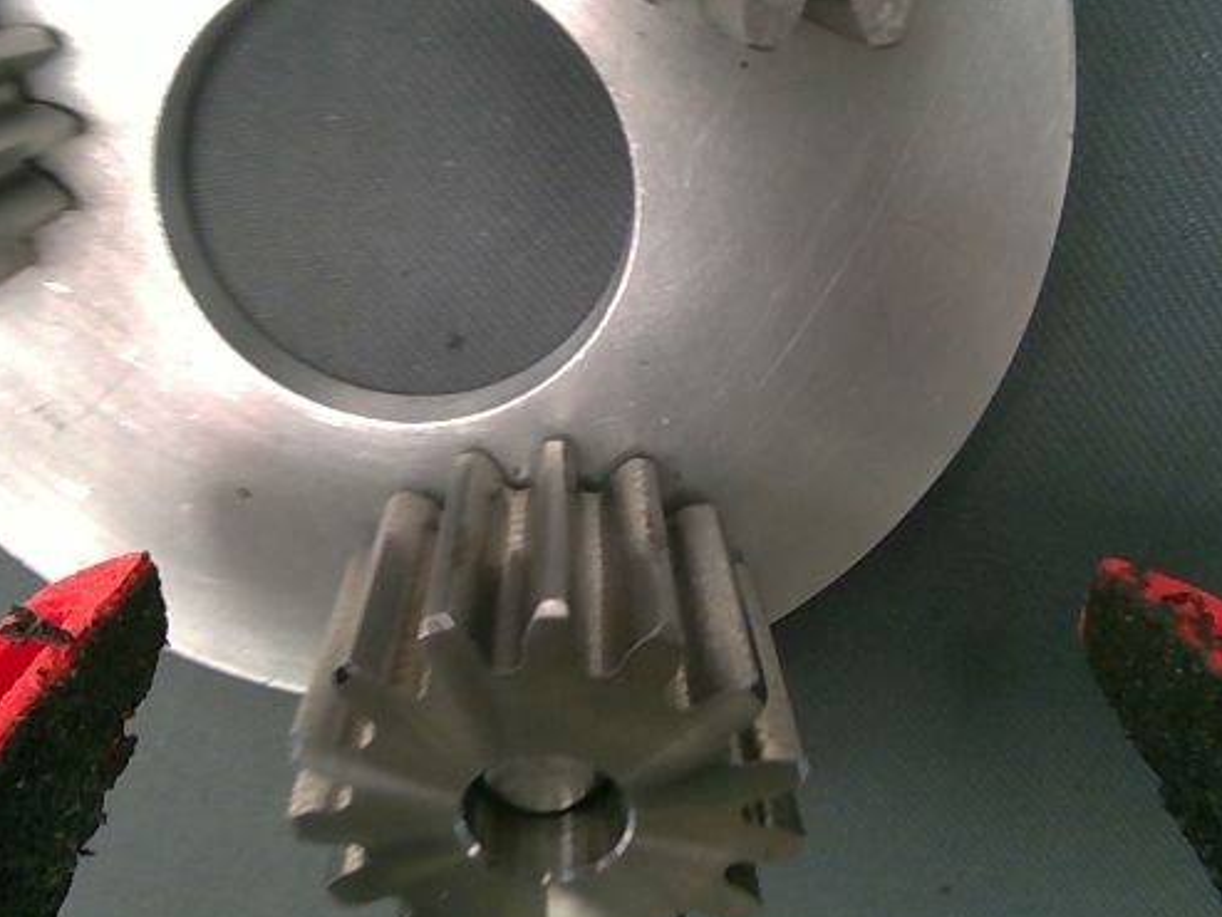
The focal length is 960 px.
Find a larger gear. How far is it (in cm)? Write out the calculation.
Location: (551, 715)
Endpoints: (306, 691), (786, 691)
Size in the image = 786 − 306 = 480 px
True size ≈ 4.6 cm
Distance from the camera = focal length × true size / size in the image = 960 × 4.6 / 480 = 9.2 cm
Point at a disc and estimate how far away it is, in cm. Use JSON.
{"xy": [831, 303], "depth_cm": 10.4}
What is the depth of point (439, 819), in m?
0.091
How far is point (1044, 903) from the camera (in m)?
0.152
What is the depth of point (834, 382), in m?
0.108
